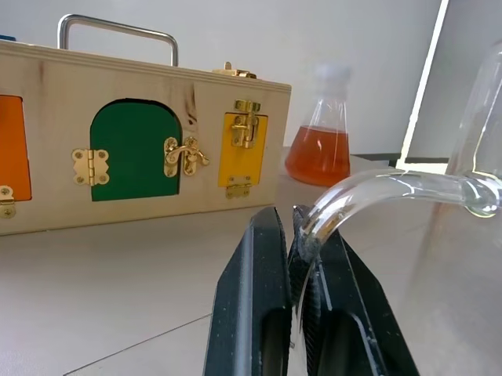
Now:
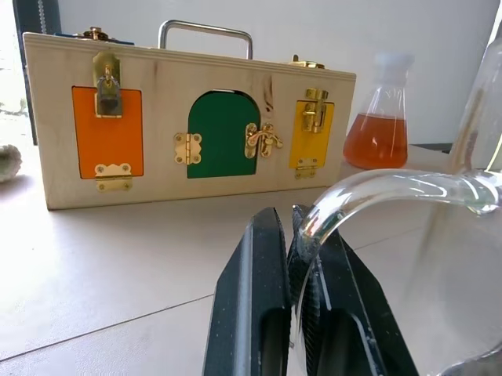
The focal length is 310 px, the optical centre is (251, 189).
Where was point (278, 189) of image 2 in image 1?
[206, 209]
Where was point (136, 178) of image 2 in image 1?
[20, 203]
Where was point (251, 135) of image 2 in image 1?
[171, 150]
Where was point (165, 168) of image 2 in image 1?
[61, 191]
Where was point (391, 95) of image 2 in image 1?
[333, 108]
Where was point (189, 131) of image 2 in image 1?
[92, 147]
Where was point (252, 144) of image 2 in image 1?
[172, 161]
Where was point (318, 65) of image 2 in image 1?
[249, 74]
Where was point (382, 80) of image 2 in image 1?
[323, 92]
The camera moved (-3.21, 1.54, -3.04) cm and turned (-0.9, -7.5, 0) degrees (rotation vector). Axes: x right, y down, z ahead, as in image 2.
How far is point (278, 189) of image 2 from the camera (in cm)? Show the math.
Same point in image 1: (206, 209)
Lens distortion: small
Without the rotation = (206, 209) rotated by (0.9, 7.5, 0) degrees = (247, 204)
Shift in x = 247 - 278 = -31 px
Pixels from centre = 247 - 251 = -4 px
Depth = (focal length * move right - pixels from centre * move ahead) / shift = (310 * (-3.21) - (-4) * (-3.04)) / (-31) = (-995.1 - 12.16) / (-31) = -1007.26 / (-31) = 32.5 cm
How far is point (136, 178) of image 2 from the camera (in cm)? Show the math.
Same point in image 1: (20, 203)
Lens distortion: small
Without the rotation = (20, 203) rotated by (0.9, 7.5, 0) degrees = (78, 197)
Shift in x = 78 - 136 = -58 px
Pixels from centre = 78 - 251 = -173 px
Depth = (focal length * move right - pixels from centre * move ahead) / shift = (310 * (-3.21) - (-173) * (-3.04)) / (-58) = (-995.1 - 525.92) / (-58) = -1521.02 / (-58) = 26.2 cm
